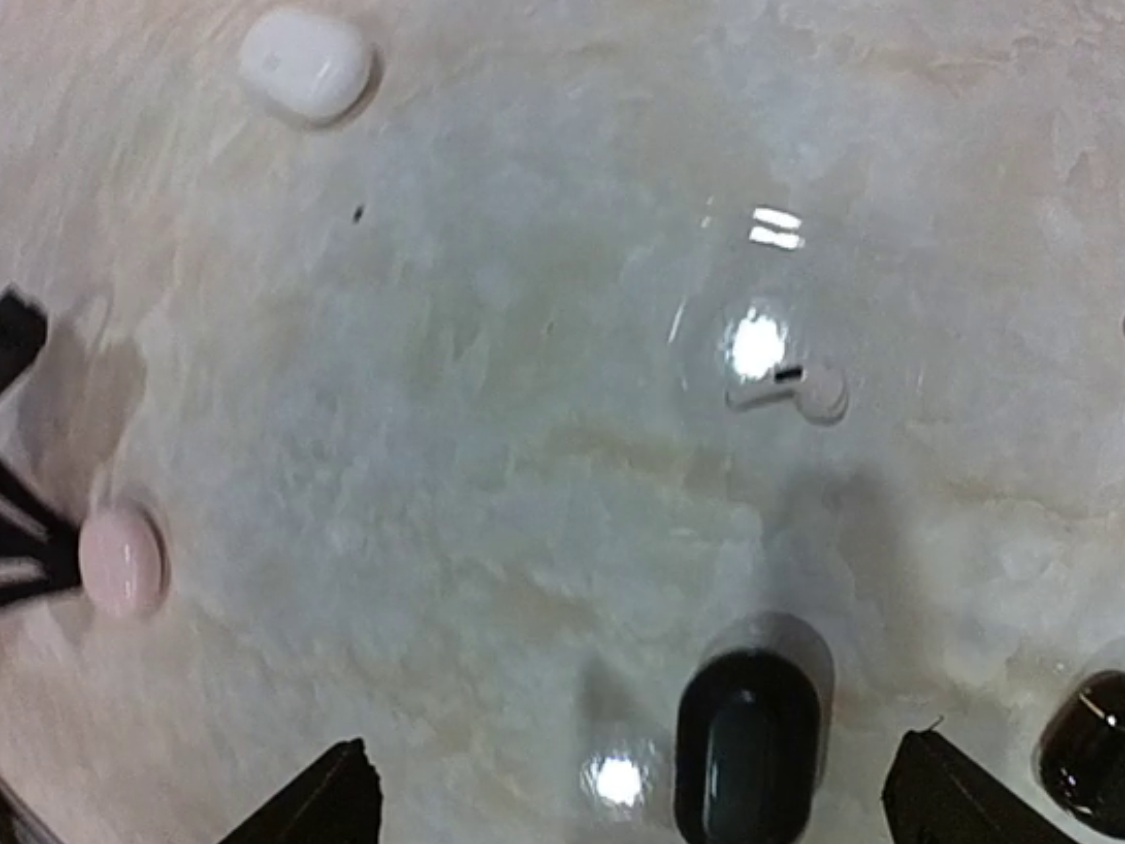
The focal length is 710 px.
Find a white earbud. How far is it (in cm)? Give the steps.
Pixel: (818, 388)
Edge pixels: (727, 394), (847, 394)
Size in pixels = 847 − 727 = 120 px
True size ≈ 3.4 cm
Distance from the camera = focal length × true size / size in pixels = 710 × 3.4 / 120 = 20.1 cm
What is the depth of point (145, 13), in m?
0.27
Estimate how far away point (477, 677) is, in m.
0.21
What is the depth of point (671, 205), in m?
0.20
